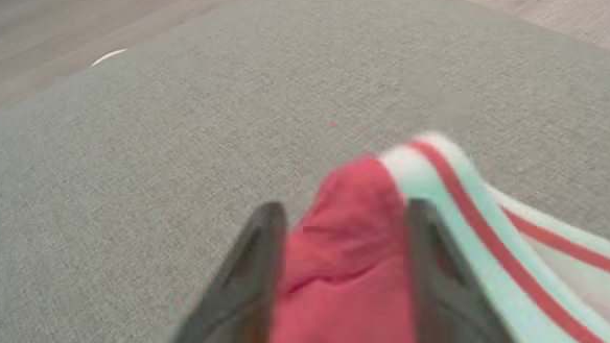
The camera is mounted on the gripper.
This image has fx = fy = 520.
Which one is closer up, the surface at (571,98) or the surface at (406,2)?
Answer:
surface at (571,98)
Which one is closer up, the surface at (66,289) or the surface at (137,59)?
Answer:
surface at (66,289)
Which one is closer up, the surface at (39,143) or the surface at (59,37)?
Answer:
surface at (39,143)
What's the distance to the surface at (116,122) from the camera position, in centimetres?
Answer:
32.1
Measure how far the surface at (66,289) and the surface at (406,2) are from each other. (in centimetres)
Answer:
29.2
